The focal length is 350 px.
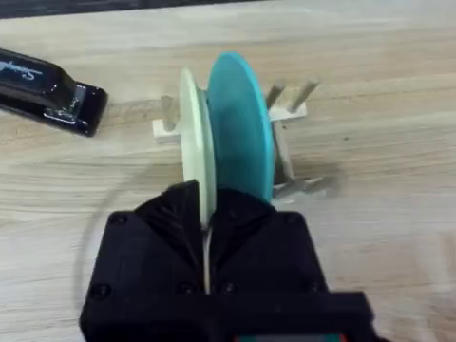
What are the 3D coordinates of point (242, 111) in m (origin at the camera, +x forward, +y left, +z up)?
(0.203, -0.008, 0.035)

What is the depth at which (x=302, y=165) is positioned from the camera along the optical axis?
29.6 centimetres

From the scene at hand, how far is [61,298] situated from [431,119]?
1.113 ft

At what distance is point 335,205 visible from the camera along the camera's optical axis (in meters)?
0.293

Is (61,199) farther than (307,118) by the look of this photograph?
No

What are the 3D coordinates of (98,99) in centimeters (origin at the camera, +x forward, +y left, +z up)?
(27.5, 10.5, 5.8)

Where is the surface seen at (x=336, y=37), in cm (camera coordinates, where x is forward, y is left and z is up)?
(32.3, -9.9, 12.2)

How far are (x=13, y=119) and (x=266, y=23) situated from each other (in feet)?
0.770

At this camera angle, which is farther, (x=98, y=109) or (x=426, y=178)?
(x=426, y=178)

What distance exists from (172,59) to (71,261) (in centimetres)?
18.7

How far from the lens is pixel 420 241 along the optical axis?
0.295 metres

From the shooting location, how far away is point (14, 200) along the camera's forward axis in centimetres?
26.3

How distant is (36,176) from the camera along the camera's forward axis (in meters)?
0.268

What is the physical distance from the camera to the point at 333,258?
0.284 m

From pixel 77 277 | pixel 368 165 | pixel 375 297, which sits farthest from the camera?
pixel 368 165

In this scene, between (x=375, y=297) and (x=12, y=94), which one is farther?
(x=375, y=297)

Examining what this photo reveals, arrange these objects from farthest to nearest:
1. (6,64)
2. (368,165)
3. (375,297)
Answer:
(368,165) → (375,297) → (6,64)

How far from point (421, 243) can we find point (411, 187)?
4.6cm

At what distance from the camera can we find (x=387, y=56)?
32.5 centimetres

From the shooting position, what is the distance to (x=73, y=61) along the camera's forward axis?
28.9cm

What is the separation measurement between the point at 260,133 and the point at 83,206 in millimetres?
161

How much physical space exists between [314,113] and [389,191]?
0.294 ft

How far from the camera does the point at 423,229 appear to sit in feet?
0.976
